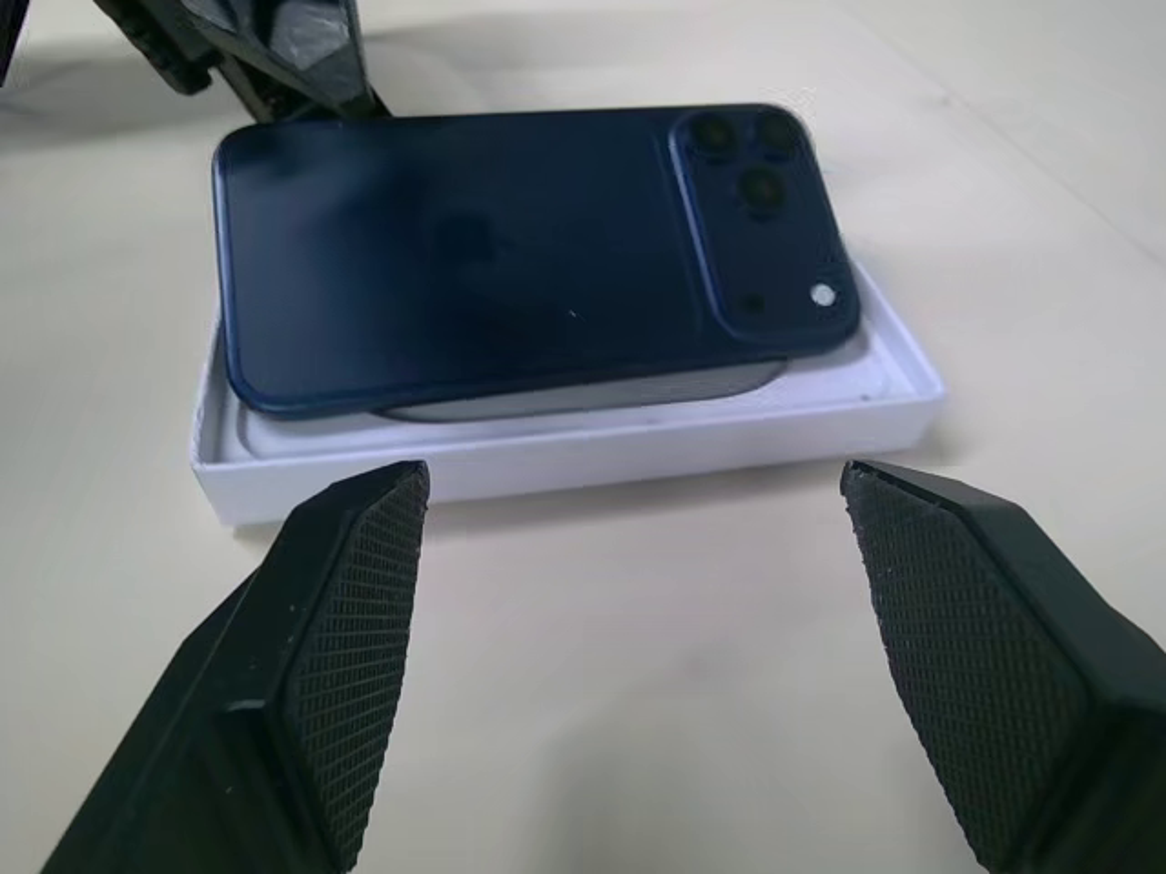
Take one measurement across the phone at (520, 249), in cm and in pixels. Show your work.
Actual size: about 15.5 cm
Edges: (220, 277), (835, 221)
Size in the image = sqrt((835 - 220)^2 + (277 - 221)^2) = 618 px
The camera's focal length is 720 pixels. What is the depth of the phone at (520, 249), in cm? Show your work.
Depth = focal length * actual size / size in the image = 720 * 15.5 / 618 = 18.1 cm
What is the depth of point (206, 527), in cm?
15.7
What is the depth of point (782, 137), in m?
0.20
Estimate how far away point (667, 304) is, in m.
0.18
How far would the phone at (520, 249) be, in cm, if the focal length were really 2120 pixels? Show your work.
Depth = focal length * actual size / size in the image = 2120 * 15.5 / 618 = 53.2 cm
